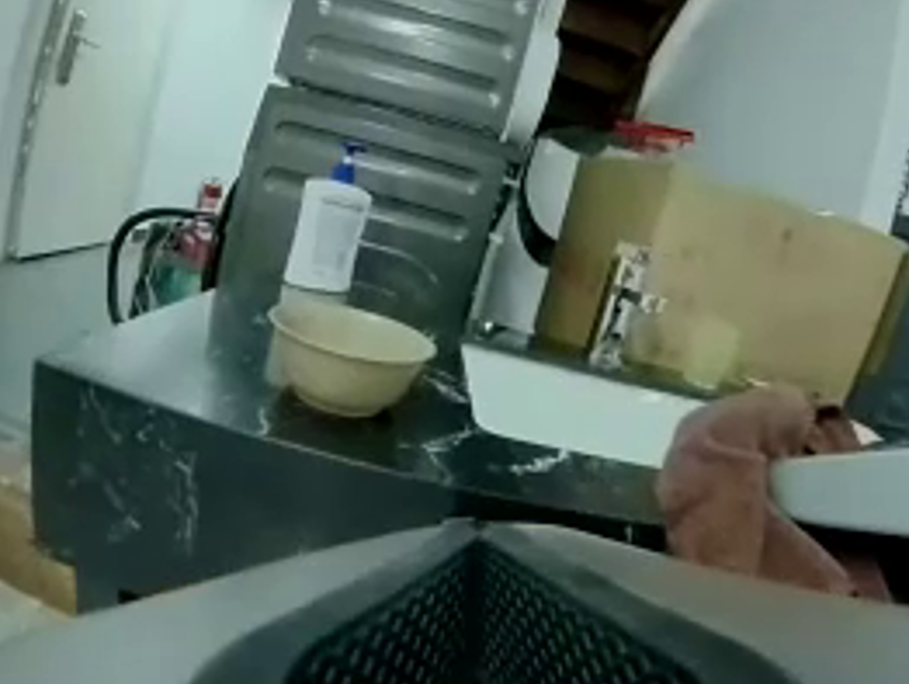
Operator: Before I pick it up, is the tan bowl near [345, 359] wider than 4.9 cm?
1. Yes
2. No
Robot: 1
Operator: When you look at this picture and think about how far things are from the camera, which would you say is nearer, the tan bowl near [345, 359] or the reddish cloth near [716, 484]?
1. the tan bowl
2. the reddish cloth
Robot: 2
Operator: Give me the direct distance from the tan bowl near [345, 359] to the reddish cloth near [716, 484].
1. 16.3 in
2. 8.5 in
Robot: 2
